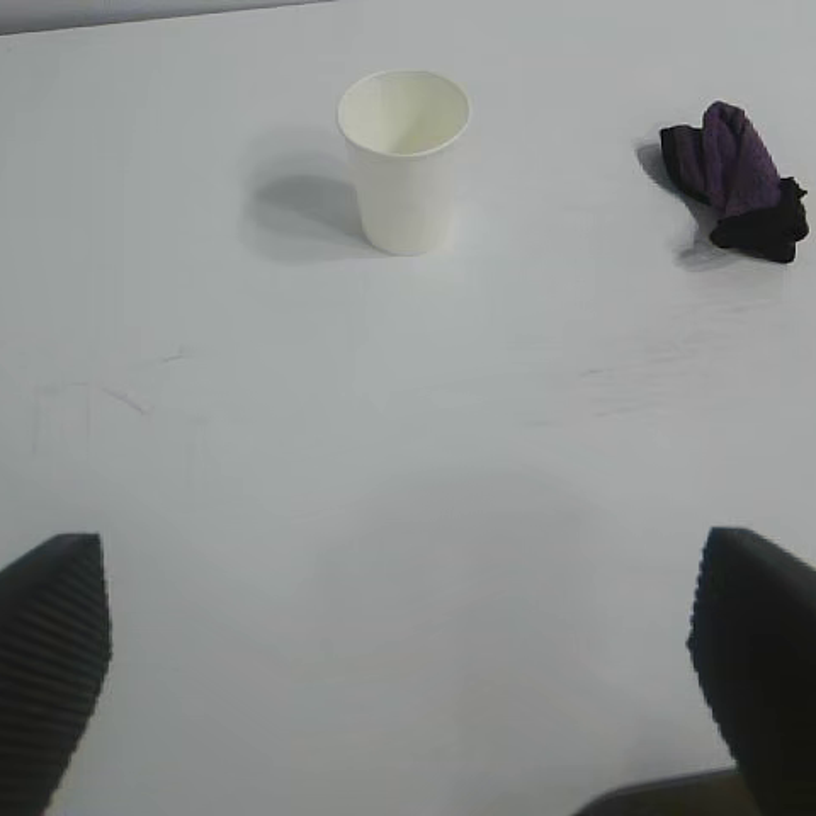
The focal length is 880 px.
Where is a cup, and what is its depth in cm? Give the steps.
Pixel: (402, 118)
Edge pixels: (403, 72), (403, 254)
Size in the image = 254 − 72 = 182 px
True size ≈ 9.8 cm
Depth = focal length × true size / size in the image = 880 × 9.8 / 182 = 47.4 cm
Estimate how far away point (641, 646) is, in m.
0.365
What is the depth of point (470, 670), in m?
0.361
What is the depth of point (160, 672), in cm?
36.2
